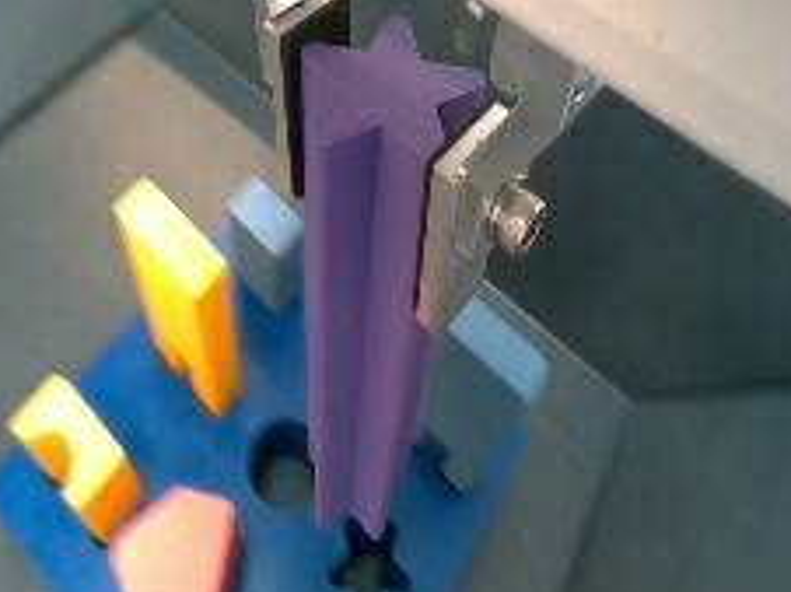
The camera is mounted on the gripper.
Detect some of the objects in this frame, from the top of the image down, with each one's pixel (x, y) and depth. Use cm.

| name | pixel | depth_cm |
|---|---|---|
| light blue block | [267, 232] | 32.1 |
| yellow arch block | [183, 281] | 24.5 |
| light blue block | [484, 376] | 25.1 |
| yellow arch block | [92, 471] | 25.9 |

